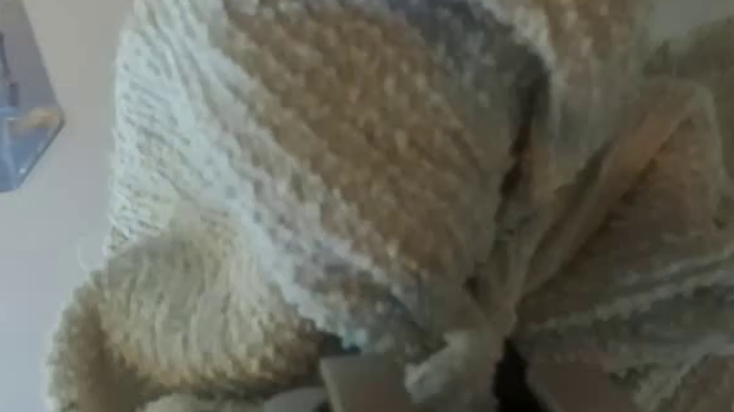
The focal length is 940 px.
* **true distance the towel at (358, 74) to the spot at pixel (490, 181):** 0.9 in
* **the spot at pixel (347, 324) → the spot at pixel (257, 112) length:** 1.3 in
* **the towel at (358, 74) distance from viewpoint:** 5.1 in
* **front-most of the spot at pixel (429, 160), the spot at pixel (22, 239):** the spot at pixel (429, 160)
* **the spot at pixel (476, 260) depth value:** 5.4 in
